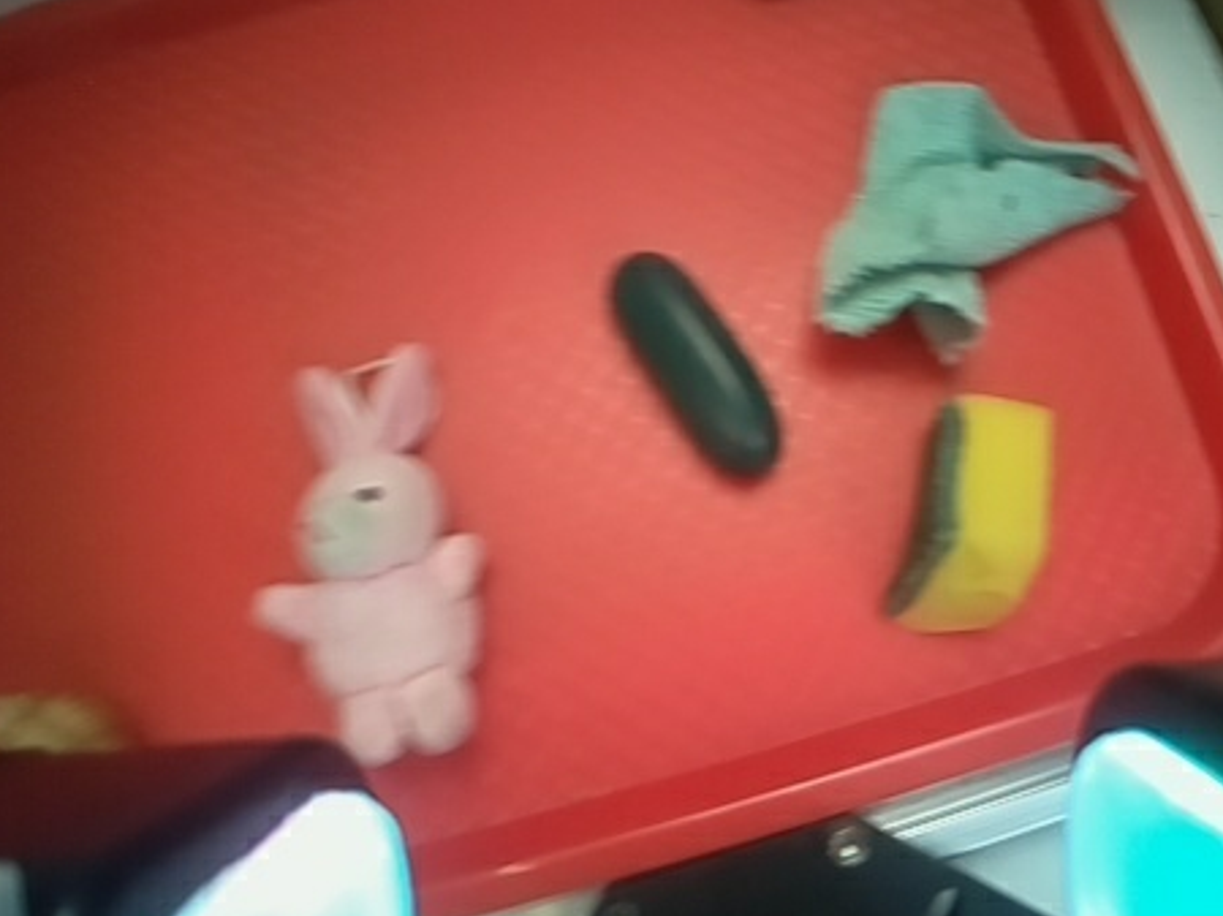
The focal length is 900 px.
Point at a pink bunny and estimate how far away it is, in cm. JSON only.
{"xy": [390, 626], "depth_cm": 21.2}
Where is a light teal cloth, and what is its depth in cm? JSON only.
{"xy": [958, 194], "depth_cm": 24.4}
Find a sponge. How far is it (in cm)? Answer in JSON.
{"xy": [982, 539], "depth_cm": 21.7}
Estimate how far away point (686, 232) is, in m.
0.269
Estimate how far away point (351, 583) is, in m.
0.213
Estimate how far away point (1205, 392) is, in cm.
25.9
